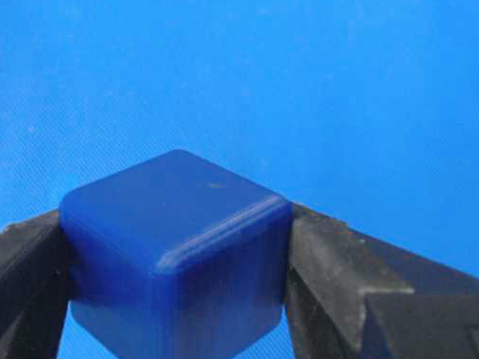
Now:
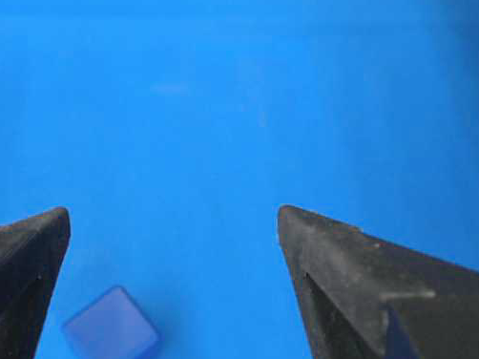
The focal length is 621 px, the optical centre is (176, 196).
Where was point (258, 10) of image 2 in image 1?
out of view
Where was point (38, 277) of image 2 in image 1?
on the gripper
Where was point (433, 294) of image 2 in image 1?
on the gripper
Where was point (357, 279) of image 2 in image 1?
on the gripper
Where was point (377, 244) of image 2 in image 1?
on the gripper
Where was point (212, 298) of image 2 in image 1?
hidden
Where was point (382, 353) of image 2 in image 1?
on the gripper
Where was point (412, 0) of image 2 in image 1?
out of view
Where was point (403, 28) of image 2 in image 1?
out of view
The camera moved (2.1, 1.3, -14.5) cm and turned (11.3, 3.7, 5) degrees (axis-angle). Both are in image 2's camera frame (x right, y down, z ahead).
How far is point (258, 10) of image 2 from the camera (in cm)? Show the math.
Match in image 1: out of view, so can't triangulate
Estimated depth ≈ 47.9 cm
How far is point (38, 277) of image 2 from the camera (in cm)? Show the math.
Match in image 1: it moves with the camera, so can't triangulate
Estimated depth ≈ 13.6 cm
